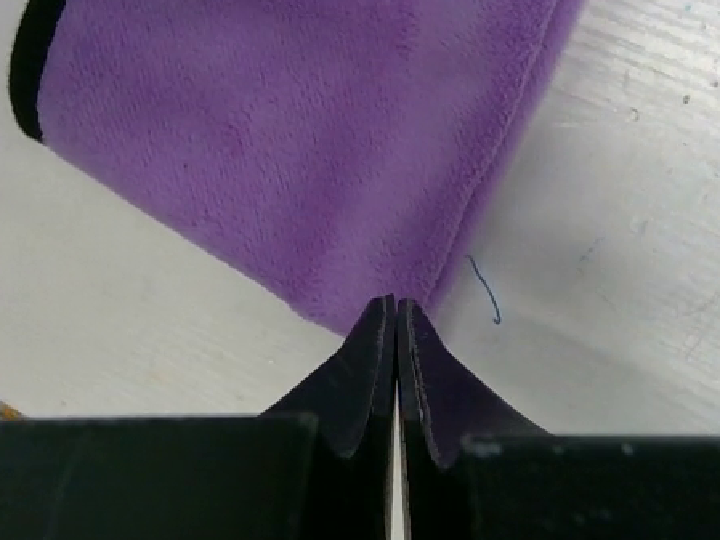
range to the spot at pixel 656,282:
17.6 cm
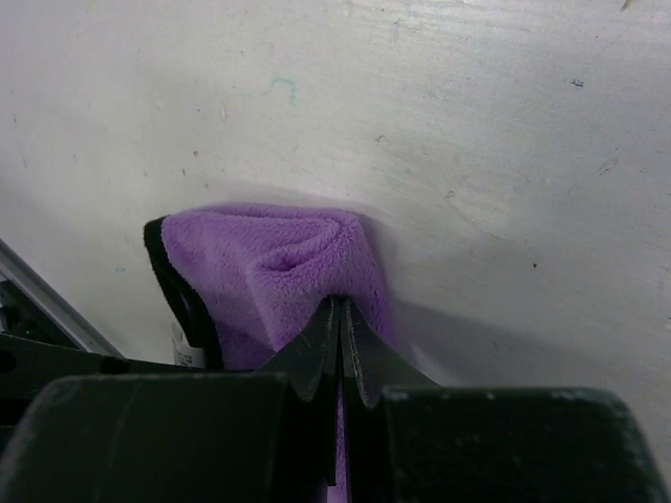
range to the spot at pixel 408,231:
14.0 cm
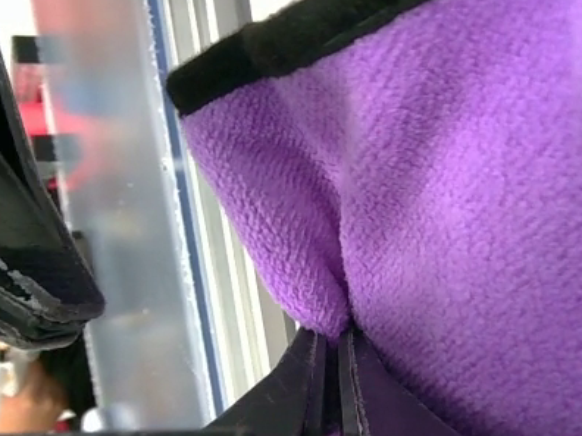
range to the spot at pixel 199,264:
27.1 cm
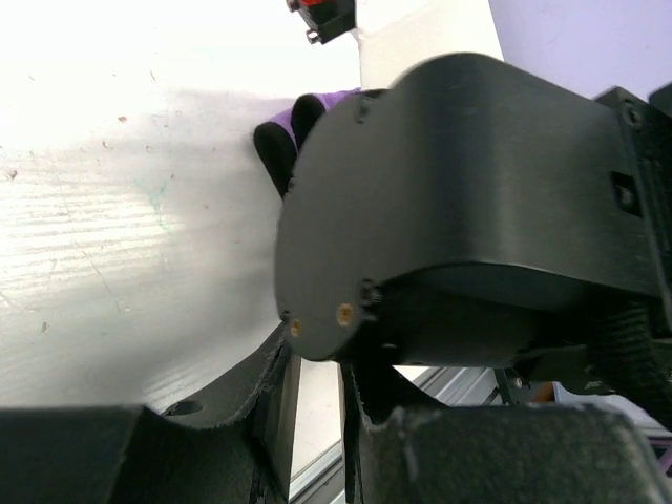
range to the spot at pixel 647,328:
7.1 cm
